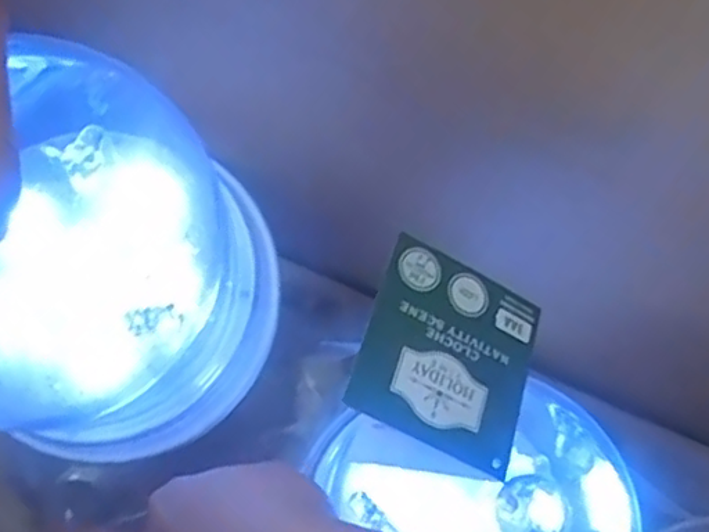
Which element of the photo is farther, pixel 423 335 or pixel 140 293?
pixel 140 293

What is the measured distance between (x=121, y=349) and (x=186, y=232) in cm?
5.4

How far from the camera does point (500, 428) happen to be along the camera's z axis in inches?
10.99

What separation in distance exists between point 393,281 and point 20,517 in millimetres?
246

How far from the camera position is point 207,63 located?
1.098 feet

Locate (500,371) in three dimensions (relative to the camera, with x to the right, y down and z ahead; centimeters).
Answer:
(5.2, 3.8, 28.7)

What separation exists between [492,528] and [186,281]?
19.2cm

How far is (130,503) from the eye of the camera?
1.310 feet

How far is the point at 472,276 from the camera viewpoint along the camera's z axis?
297 mm

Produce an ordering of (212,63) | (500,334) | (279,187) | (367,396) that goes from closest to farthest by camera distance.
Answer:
(367,396) → (500,334) → (212,63) → (279,187)

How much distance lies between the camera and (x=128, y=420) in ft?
1.013

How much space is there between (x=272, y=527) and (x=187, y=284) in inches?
4.21

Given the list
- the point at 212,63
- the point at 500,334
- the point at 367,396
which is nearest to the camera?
the point at 367,396

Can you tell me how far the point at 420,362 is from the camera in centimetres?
27.5

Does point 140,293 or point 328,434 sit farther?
point 328,434

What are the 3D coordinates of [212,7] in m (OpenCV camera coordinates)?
(-0.058, -0.106, 0.321)

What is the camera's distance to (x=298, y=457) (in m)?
0.424

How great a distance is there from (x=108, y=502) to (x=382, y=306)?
213mm

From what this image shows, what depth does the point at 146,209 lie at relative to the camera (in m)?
0.304

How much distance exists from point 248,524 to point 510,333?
0.386 ft

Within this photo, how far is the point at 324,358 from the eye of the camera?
1.433 feet

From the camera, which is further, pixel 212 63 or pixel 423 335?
pixel 212 63

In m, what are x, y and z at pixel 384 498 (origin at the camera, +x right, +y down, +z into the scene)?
(0.015, 0.119, 0.406)
